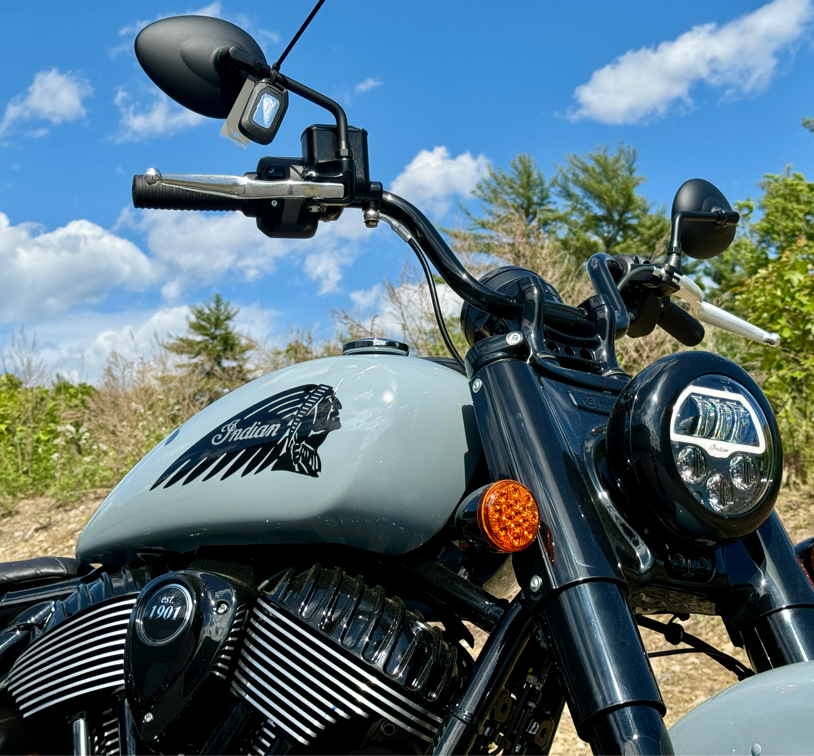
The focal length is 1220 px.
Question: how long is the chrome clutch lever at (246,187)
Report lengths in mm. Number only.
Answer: 181

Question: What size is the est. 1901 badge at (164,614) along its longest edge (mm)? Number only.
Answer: 62

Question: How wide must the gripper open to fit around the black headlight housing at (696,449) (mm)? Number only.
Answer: 158

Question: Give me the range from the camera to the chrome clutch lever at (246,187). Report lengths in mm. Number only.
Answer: 1100

